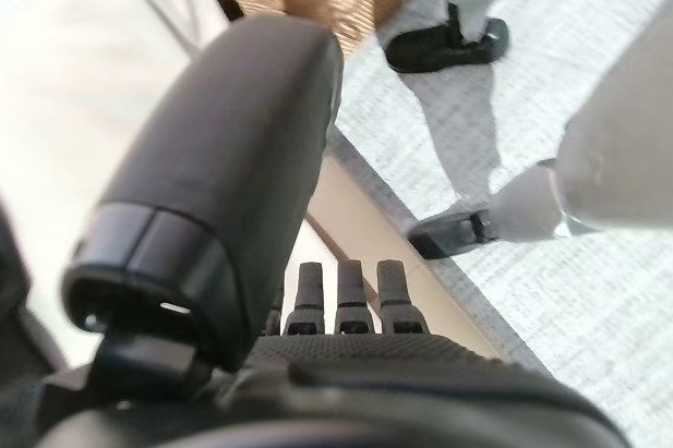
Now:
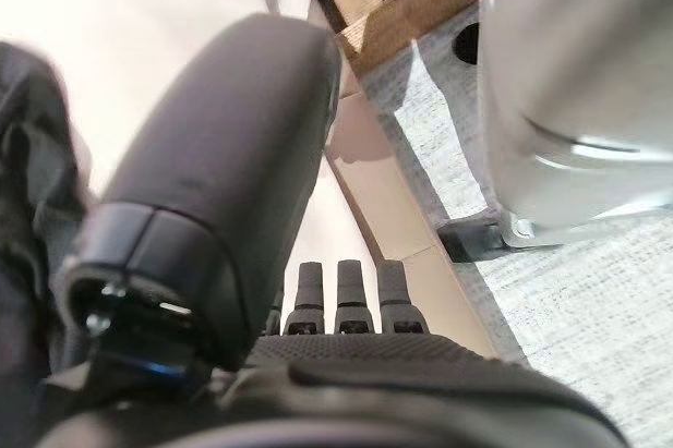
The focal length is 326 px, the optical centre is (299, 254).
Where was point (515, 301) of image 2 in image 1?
[501, 290]
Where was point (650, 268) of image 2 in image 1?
[616, 233]
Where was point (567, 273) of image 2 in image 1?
[542, 254]
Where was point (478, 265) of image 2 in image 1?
[458, 263]
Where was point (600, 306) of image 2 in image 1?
[580, 279]
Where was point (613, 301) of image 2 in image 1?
[591, 271]
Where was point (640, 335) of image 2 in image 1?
[623, 298]
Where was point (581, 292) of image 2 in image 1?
[560, 270]
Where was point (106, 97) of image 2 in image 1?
[50, 197]
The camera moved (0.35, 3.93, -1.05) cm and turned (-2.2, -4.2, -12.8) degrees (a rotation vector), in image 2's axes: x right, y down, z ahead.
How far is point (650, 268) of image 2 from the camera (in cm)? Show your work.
Match in image 1: (616, 233)
Lens distortion: small
With the camera's turn undone = (616, 233) rotated by (2.2, 4.2, 12.8) degrees = (664, 298)
Parallax in y = 298 - 268 = 30 px
Pixels from centre = 298 - 254 = 44 px
Depth = (focal length × move down - pixels from centre × move ahead) / parallax = (326 × 3.93 - 44 × (-1.05)) / 30 = (1281.18 - (-46.2)) / 30 = 1327.38 / 30 = 44.2 cm
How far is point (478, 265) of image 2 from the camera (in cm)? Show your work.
Match in image 1: (458, 263)
Lens distortion: small
With the camera's turn undone = (458, 263) rotated by (2.2, 4.2, 12.8) degrees = (483, 290)
Parallax in y = 290 - 265 = 25 px
Pixels from centre = 290 - 254 = 36 px
Depth = (focal length × move down - pixels from centre × move ahead) / parallax = (326 × 3.93 - 36 × (-1.05)) / 25 = (1281.18 - (-37.8)) / 25 = 1318.98 / 25 = 52.8 cm
